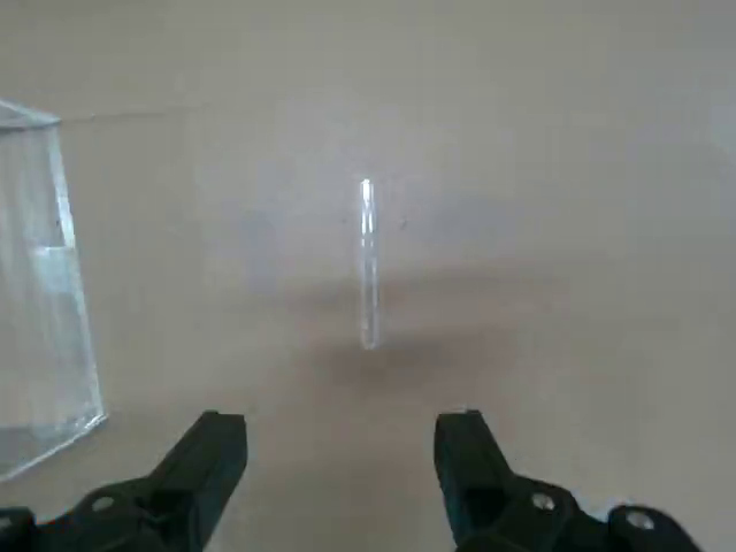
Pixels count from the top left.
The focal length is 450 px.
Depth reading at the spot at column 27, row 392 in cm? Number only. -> 46.9
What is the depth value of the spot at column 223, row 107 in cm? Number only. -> 44.1
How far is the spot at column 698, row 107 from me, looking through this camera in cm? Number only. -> 45.3
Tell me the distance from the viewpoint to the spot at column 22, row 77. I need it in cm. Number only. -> 43.2
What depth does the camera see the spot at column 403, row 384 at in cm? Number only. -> 48.0
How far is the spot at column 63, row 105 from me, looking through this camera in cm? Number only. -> 43.6
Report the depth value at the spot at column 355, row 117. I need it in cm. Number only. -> 44.5
